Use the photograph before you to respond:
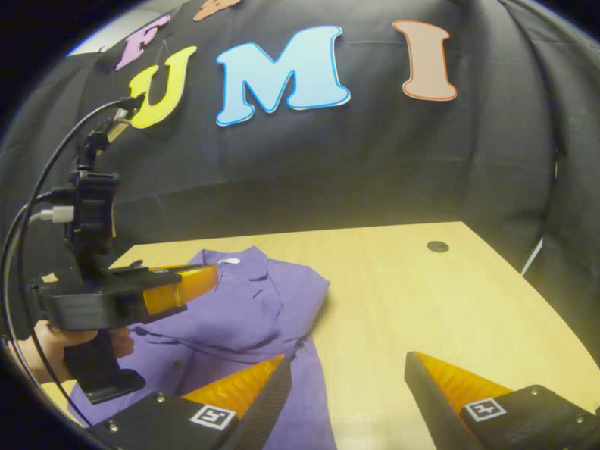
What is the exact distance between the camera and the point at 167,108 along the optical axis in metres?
0.59

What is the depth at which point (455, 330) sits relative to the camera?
274 millimetres

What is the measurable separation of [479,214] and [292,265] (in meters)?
0.54

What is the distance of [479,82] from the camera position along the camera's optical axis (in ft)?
1.31

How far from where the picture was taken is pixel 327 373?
0.26 m

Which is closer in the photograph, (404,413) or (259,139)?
(404,413)

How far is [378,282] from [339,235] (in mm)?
229

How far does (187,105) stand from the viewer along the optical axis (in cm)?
57.7

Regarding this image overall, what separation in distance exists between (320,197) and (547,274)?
72.2 cm

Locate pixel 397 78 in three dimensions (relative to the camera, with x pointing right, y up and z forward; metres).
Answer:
(0.211, 0.415, 0.457)

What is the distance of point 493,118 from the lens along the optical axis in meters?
0.42

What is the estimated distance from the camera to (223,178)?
2.143 feet

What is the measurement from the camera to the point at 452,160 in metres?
0.53

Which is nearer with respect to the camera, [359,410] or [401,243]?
[359,410]

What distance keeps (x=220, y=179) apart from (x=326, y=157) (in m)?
0.30

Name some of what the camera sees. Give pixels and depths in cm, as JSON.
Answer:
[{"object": "garment", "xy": [251, 310], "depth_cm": 37.0}, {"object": "bare table", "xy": [432, 310], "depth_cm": 32.6}]

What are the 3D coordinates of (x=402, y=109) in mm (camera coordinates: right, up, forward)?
(233, 330, 496)

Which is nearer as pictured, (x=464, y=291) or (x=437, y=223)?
(x=464, y=291)
